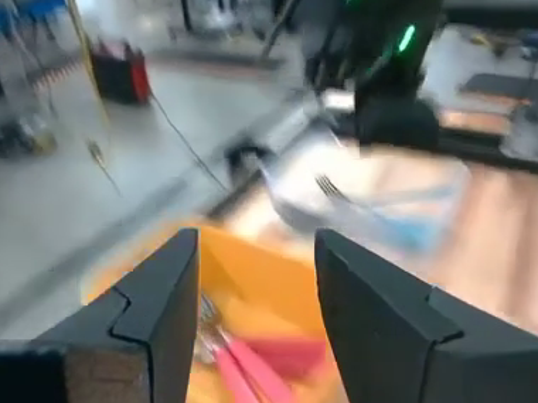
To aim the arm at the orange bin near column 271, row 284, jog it 3.9 cm to the right and 18.9 cm down.
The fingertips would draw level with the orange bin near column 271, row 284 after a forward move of 26.4 cm.
